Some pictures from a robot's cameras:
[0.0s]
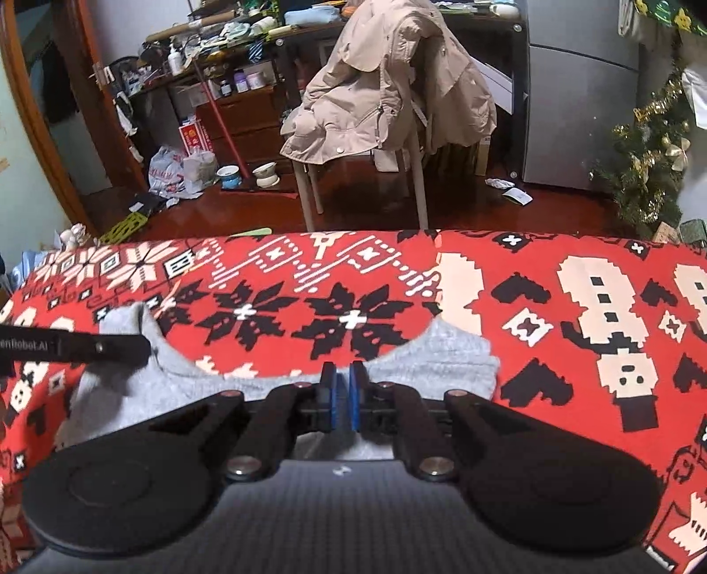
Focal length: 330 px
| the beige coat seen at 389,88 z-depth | 24 inches. |
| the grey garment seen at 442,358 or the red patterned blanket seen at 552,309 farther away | The red patterned blanket. |
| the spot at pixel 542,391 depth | 6 inches. |
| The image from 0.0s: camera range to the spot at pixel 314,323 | 8 inches. |
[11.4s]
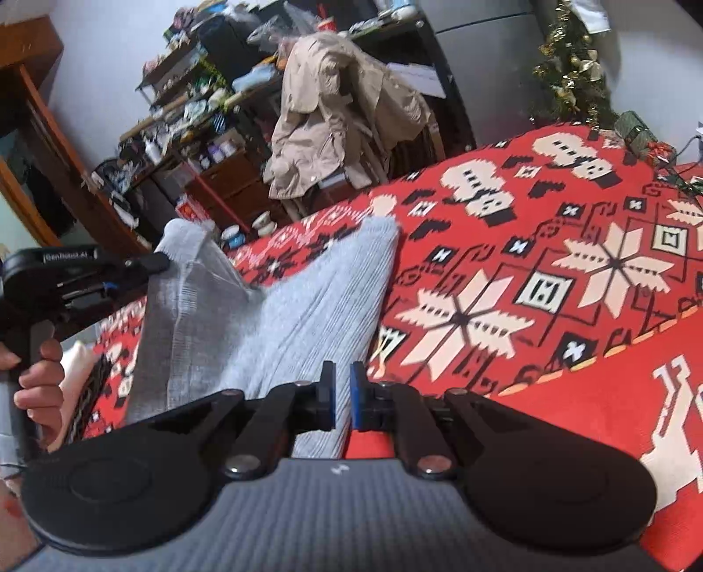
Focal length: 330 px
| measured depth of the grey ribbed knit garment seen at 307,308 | 11 inches. |
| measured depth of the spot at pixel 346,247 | 12 inches. |
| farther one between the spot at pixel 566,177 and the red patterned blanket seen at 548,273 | The spot at pixel 566,177. |
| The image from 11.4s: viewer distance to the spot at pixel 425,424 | 3 inches. |
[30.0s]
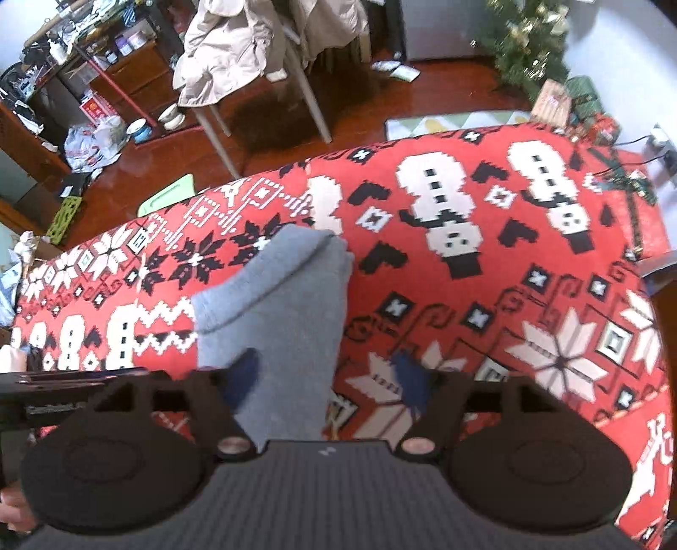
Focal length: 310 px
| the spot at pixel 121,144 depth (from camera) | 59 inches. |
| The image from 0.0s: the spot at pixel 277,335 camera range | 8 inches. |
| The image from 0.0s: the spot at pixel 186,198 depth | 65 inches. |
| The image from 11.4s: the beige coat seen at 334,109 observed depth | 32 inches. |
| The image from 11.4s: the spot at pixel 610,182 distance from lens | 9 inches. |
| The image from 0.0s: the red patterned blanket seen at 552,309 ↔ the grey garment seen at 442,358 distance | 4 inches. |
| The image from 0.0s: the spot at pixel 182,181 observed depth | 68 inches. |
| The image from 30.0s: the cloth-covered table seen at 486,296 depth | 9 inches. |
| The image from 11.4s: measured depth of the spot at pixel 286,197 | 40 inches. |
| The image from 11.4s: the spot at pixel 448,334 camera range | 8 inches. |
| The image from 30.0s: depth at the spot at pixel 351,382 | 9 inches. |
